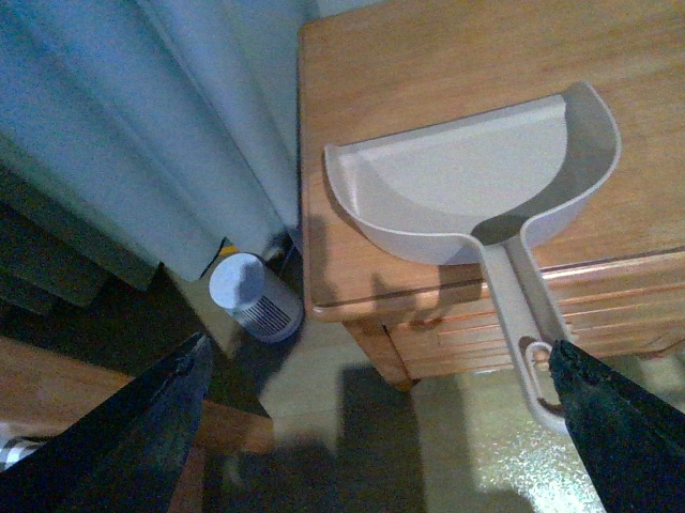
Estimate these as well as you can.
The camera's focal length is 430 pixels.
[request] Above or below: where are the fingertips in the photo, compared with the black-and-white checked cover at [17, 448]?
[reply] above
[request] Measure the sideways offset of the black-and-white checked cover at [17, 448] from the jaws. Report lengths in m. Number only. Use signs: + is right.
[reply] -0.255
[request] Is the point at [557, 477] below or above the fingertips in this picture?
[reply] below
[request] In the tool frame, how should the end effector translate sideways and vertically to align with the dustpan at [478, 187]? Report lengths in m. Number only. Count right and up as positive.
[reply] (+0.111, -0.060)
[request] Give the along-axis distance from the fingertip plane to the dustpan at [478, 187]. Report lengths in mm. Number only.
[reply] 276
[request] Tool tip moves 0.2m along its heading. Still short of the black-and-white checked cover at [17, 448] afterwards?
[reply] no
